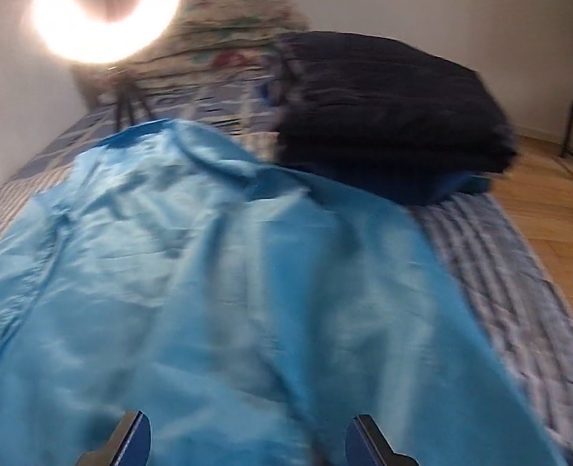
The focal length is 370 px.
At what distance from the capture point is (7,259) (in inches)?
17.07

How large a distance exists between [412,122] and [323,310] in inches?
10.13

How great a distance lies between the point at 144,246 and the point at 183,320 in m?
0.130

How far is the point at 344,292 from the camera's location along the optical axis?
0.333m

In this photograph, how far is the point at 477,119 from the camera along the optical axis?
16.05 inches

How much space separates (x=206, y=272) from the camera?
37.4cm

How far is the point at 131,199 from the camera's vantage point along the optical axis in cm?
49.2

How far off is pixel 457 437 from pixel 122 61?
86.8 centimetres

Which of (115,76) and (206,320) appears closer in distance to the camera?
(206,320)

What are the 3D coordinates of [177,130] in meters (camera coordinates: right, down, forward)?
(-0.182, -0.185, 0.623)

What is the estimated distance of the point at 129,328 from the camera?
12.51 inches

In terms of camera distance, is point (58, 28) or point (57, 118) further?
point (57, 118)

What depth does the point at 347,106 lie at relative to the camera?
0.437 metres

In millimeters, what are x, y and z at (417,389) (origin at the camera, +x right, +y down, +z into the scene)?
(95, 104, 237)

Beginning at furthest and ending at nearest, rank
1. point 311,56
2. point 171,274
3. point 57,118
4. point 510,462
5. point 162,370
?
point 57,118, point 311,56, point 171,274, point 162,370, point 510,462

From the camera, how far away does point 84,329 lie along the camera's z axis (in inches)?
12.48

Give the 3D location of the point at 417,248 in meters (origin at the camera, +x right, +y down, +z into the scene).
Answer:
(0.133, 0.011, 0.369)

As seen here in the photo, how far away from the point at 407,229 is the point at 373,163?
0.321ft

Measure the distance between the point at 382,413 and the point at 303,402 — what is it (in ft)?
0.190

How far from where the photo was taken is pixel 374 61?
51.0 cm

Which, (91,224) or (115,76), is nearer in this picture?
(91,224)

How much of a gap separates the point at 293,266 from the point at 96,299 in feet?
0.674

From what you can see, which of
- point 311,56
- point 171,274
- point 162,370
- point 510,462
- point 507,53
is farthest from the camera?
point 507,53
